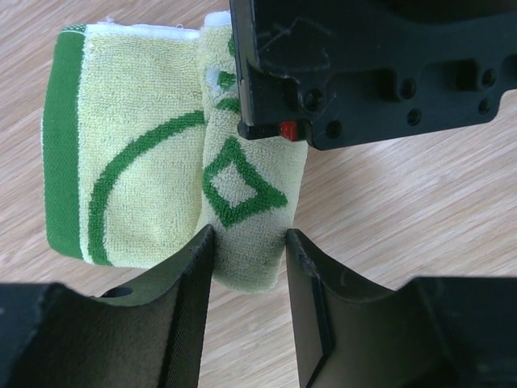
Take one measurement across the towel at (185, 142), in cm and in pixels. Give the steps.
True span ≈ 13.1 cm
Edges: (43, 116), (303, 164)
Span in the image = √((303 − 43)² + (164 − 116)²) = 264 px
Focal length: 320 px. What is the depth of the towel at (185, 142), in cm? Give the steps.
Depth = focal length × true span / span in the image = 320 × 13.1 / 264 = 15.9 cm
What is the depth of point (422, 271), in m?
0.179
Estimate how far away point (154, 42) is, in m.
0.160
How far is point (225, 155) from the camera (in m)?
0.146
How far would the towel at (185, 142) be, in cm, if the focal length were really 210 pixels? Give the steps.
Depth = focal length × true span / span in the image = 210 × 13.1 / 264 = 10.4 cm
